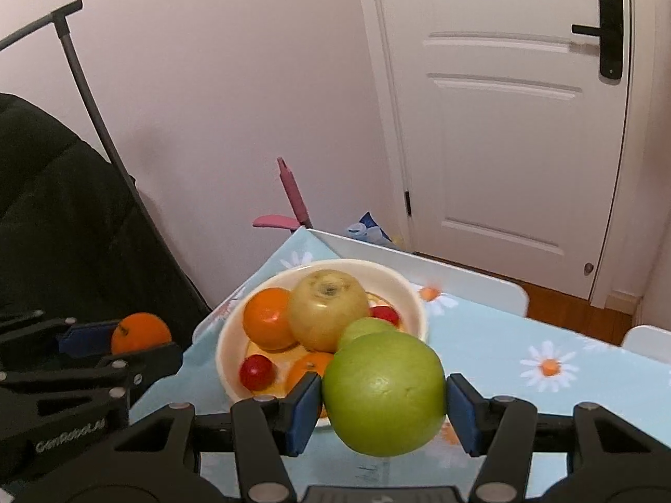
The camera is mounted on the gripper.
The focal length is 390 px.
A gripper closing on the green apple at (382, 388) needs an opening of about 4 centimeters.
The fruit bowl sits 39 centimeters from the camera.
Of the light blue daisy cloth and the green apple at (382, 388), the one nearer the lens is the green apple.
The vector from the light blue daisy cloth at (474, 341) to the fruit bowl at (385, 287) has a length of 11 centimeters.
